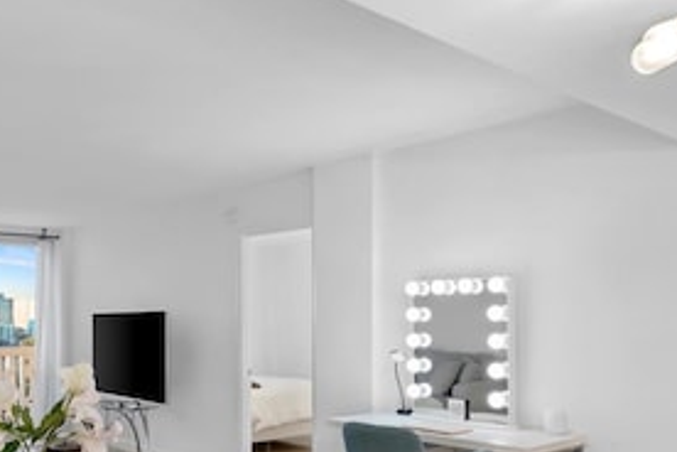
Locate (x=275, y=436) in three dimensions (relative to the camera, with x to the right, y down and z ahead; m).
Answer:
(-0.59, 1.94, 6.16)

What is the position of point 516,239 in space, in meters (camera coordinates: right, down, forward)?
(0.92, 0.10, 4.11)

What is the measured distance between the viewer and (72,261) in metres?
7.23

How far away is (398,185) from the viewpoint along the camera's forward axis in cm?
459

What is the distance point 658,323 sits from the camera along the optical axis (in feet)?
11.9

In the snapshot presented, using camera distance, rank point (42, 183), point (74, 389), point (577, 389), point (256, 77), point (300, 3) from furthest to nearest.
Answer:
point (42, 183)
point (577, 389)
point (256, 77)
point (300, 3)
point (74, 389)

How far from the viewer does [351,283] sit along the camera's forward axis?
184 inches

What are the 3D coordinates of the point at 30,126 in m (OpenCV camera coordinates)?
(-1.68, -0.55, 3.56)

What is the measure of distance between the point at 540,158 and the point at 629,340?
1042 millimetres

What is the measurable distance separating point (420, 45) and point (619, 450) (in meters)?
2.22

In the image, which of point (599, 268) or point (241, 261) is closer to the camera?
point (599, 268)

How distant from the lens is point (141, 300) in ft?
20.6

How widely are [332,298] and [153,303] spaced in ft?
7.22

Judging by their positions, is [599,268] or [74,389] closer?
[74,389]

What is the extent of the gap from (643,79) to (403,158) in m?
2.01

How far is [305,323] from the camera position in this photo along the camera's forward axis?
7938mm

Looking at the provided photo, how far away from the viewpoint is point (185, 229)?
5.95 meters

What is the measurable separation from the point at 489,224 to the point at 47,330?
16.6 feet

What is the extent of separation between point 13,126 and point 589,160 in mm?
3011

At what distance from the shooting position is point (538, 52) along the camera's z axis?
2.32 m

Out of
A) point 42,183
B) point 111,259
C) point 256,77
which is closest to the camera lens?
point 256,77

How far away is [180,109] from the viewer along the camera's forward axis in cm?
347

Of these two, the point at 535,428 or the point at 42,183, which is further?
the point at 42,183
